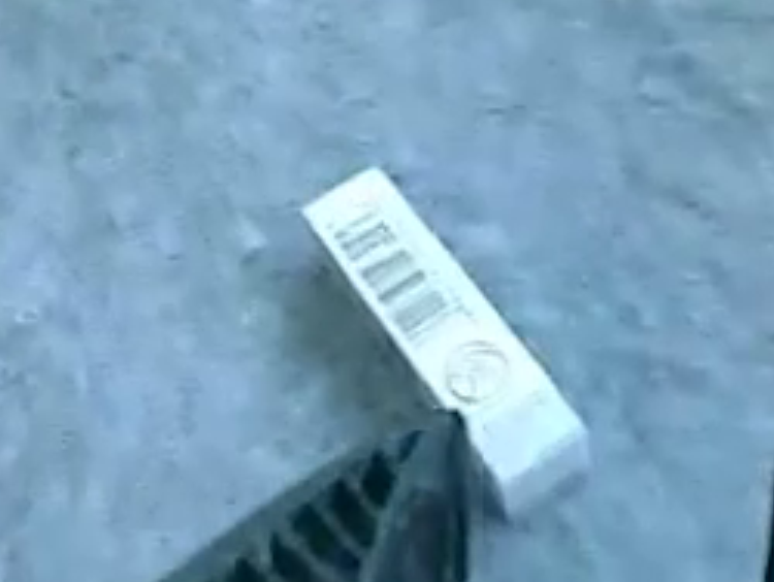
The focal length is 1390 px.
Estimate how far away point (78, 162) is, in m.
0.26
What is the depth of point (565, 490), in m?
0.22
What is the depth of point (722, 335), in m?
0.23
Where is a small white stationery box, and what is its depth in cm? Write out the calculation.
Location: (444, 338)
Edge pixels: (347, 181), (560, 489)
Span in pixels = √((560 - 347)² + (489 - 181)²) = 374 px
Real span ≈ 6.2 cm
Depth = focal length · real span / span in pixels = 1390 · 6.2 / 374 = 23.0 cm
